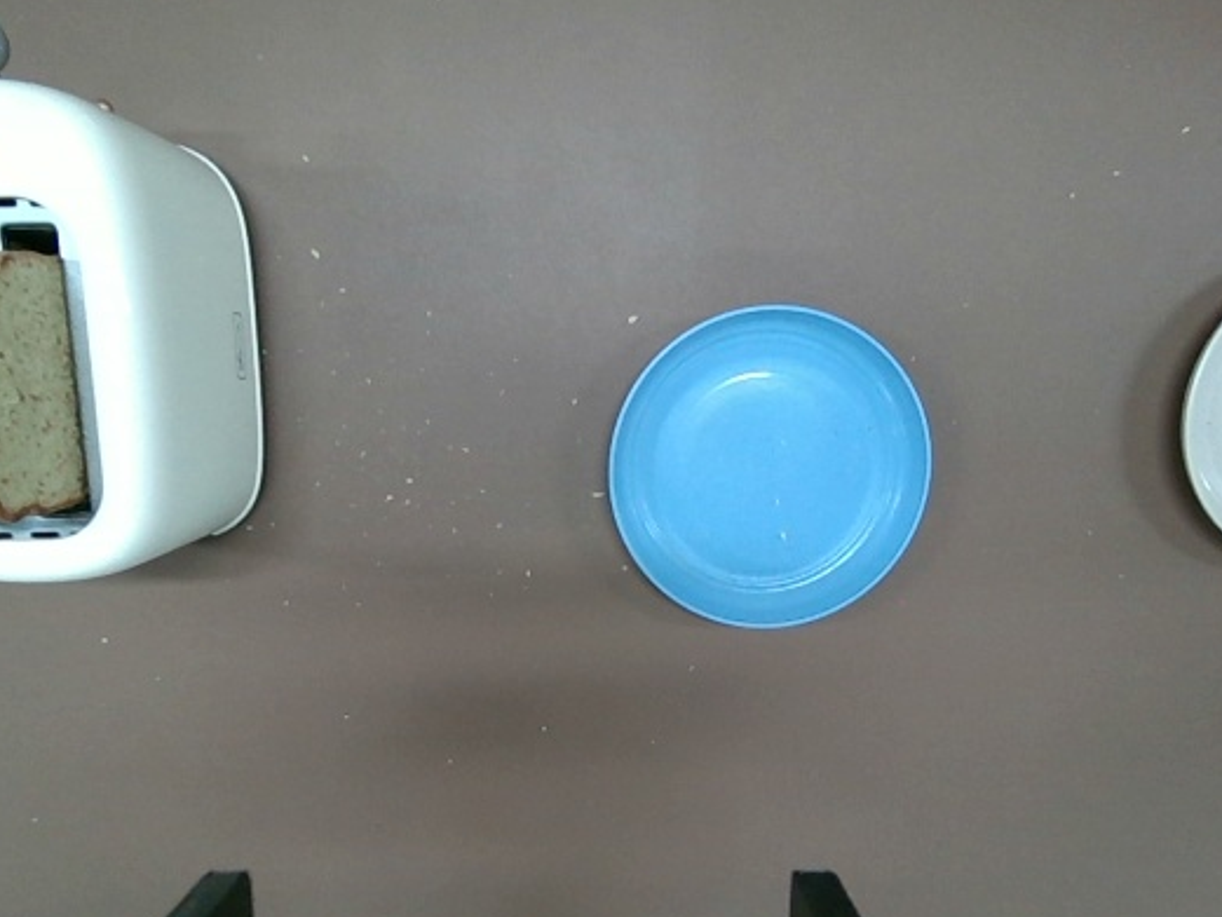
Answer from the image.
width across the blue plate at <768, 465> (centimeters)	19.9
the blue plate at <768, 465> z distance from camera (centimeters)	57.3
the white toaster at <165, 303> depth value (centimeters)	42.7
